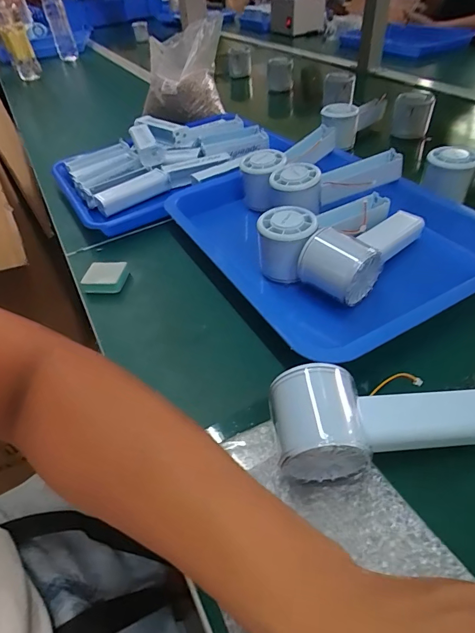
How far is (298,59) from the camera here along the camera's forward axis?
1.155 meters

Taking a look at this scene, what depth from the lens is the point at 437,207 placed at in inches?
16.67

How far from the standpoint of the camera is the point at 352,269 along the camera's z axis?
0.345 m

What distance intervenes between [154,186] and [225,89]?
0.685 metres

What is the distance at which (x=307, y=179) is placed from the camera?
16.97 inches

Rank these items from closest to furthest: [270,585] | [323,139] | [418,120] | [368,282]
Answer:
[270,585] → [368,282] → [323,139] → [418,120]

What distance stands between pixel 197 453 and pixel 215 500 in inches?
1.12

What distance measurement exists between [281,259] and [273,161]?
6.33 inches

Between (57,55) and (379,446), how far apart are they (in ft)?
5.675

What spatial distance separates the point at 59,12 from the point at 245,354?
5.197 ft

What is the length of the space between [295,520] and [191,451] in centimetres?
6.3

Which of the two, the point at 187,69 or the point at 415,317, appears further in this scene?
the point at 187,69

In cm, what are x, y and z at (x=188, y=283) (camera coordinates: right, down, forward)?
(-5.3, -3.6, 43.1)

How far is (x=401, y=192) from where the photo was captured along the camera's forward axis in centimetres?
44.7

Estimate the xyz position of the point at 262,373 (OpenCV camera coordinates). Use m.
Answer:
(0.021, 0.048, 0.327)

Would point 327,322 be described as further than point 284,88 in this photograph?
No

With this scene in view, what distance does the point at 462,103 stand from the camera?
857 millimetres

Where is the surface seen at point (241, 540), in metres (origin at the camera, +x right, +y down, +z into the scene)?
(0.002, 0.101, 0.177)

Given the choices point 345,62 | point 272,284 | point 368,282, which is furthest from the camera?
point 345,62

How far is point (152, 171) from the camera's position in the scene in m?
0.564

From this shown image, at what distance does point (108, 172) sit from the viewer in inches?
22.94

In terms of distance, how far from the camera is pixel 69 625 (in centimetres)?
28.8
